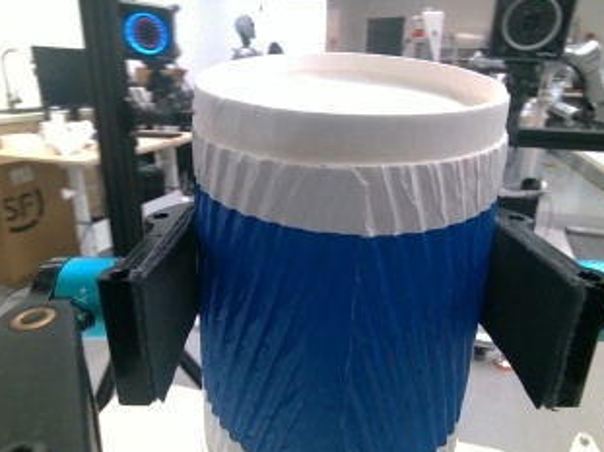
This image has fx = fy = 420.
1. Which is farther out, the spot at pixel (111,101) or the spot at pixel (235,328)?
That would be the spot at pixel (111,101).
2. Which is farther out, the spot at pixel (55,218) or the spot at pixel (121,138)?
That would be the spot at pixel (55,218).
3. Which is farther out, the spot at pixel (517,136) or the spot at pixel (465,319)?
That would be the spot at pixel (517,136).
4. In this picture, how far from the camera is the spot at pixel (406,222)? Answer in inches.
The spot at pixel (406,222) sits about 2.6 in away.
